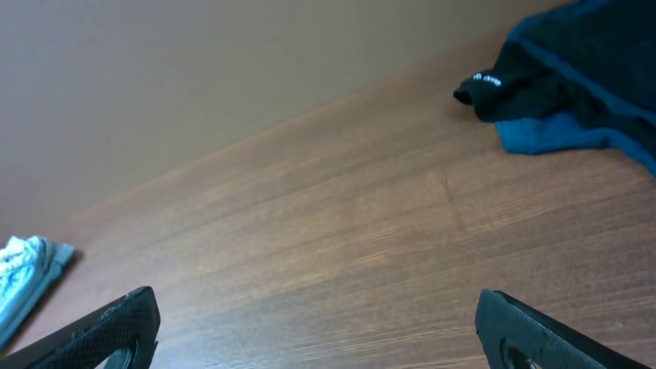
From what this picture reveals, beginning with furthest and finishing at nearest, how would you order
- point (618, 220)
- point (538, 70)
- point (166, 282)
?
point (166, 282) → point (538, 70) → point (618, 220)

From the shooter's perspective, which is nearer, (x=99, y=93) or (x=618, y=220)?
(x=618, y=220)

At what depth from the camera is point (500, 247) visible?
0.852ft

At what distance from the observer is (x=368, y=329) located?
0.255 metres

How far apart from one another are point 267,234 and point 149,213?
0.975ft

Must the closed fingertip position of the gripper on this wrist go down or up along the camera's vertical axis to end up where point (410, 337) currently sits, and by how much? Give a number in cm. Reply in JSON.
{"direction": "down", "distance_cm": 7.6}

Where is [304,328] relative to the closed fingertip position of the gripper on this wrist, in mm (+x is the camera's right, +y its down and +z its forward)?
(-16, 87, 184)

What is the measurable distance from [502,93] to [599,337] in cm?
25.9

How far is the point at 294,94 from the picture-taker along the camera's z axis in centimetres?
59.8

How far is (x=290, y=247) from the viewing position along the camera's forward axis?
0.361 m

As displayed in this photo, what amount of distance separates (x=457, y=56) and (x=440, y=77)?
0.062 metres

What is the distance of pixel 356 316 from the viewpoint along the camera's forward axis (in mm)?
268

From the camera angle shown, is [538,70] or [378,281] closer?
[378,281]

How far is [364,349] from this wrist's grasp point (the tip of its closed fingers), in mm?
177

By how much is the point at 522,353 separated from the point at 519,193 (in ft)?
0.815

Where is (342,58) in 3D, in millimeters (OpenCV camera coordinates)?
(31, -211, 564)

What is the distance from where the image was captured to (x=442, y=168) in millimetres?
354

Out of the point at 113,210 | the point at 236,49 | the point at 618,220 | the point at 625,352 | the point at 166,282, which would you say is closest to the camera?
the point at 625,352

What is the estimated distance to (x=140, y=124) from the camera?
2.033 ft

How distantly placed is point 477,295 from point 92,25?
2.082 feet

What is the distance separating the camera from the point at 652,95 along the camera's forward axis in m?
0.276

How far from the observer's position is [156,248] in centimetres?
47.9

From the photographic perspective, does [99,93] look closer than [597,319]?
No

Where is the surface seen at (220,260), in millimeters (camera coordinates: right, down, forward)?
(-123, 92, 394)

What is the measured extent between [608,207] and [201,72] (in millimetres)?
570

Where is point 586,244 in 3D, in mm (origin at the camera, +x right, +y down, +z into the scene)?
(187, 43, 234)

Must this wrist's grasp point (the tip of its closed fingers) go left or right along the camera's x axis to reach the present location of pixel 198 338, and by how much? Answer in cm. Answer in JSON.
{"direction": "left", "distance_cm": 12.2}
